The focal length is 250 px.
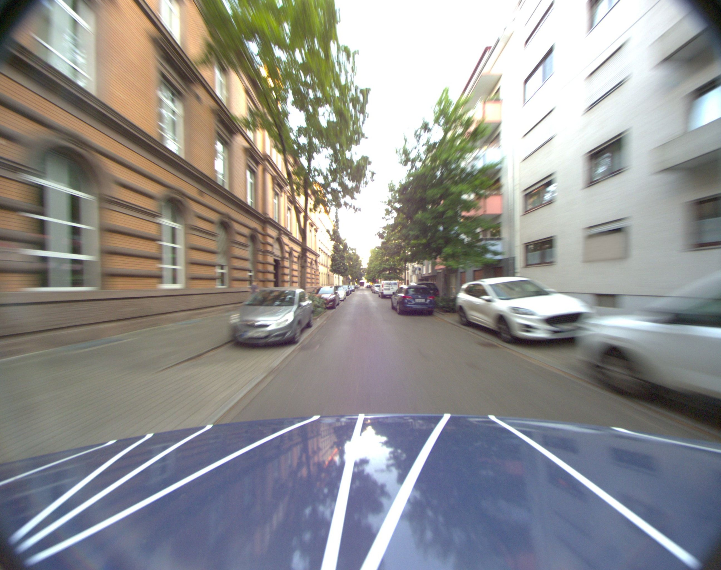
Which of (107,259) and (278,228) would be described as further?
(278,228)

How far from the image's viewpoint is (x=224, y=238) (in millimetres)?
12666

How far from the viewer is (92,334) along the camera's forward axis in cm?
612

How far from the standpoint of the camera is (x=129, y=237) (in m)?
7.09

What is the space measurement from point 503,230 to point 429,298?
7.17 metres

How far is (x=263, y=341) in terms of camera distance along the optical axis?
5.83 meters

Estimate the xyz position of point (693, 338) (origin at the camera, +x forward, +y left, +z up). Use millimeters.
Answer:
(2675, -3498, -533)

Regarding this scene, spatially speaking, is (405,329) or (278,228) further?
(278,228)

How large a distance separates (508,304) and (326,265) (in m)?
40.6

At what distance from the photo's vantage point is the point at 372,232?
25.9m

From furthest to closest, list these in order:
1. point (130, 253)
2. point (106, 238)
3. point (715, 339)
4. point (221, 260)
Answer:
1. point (221, 260)
2. point (130, 253)
3. point (106, 238)
4. point (715, 339)

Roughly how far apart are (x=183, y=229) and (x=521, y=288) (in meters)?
12.2

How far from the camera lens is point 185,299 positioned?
9434 millimetres

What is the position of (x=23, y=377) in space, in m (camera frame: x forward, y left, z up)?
(4.24, 5.66, -1.50)

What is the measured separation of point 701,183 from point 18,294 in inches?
597

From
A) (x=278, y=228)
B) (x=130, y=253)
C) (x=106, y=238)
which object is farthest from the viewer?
(x=278, y=228)

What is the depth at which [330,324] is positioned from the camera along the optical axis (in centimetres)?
1076

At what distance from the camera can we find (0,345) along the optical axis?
15.1 feet

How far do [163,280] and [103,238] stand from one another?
261cm

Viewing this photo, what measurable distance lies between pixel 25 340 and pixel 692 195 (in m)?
15.3

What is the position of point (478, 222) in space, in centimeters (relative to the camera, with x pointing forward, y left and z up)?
(1292, -595, 333)

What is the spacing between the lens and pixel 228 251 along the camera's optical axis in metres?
12.8

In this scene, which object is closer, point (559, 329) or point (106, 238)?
point (559, 329)
